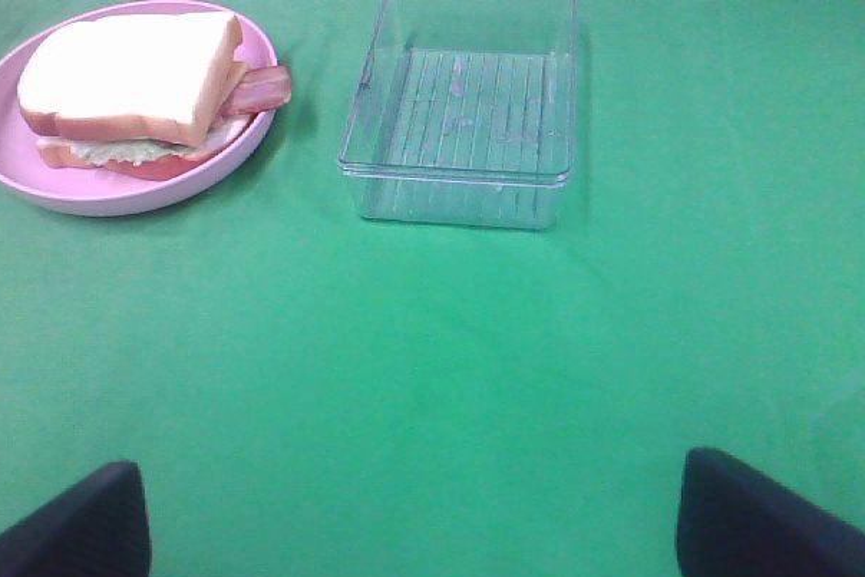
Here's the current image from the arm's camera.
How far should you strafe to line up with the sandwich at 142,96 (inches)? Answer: 5.9 in left
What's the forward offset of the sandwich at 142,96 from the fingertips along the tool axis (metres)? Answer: 0.354 m
